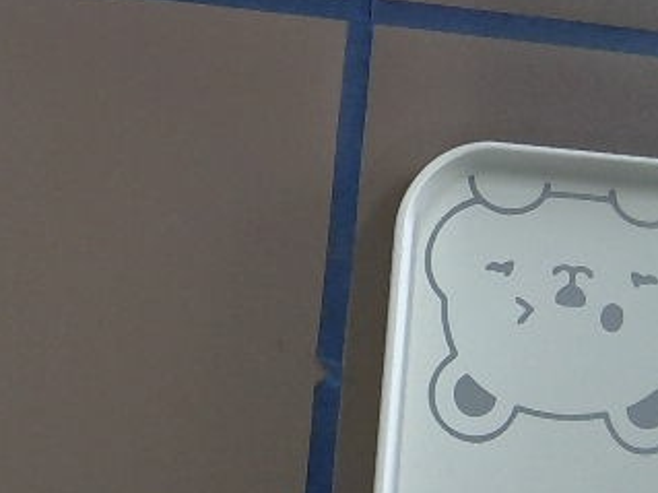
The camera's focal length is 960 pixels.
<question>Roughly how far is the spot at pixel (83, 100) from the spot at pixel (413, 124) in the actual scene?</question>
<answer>12.3 cm.</answer>
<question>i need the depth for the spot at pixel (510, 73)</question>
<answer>37.6 cm.</answer>
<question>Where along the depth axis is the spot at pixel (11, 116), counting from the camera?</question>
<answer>33.8 cm.</answer>
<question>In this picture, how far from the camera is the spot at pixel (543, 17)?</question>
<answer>37.9 cm.</answer>
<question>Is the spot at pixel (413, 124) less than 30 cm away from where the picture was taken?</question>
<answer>No.</answer>
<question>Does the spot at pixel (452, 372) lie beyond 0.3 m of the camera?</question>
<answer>Yes.</answer>
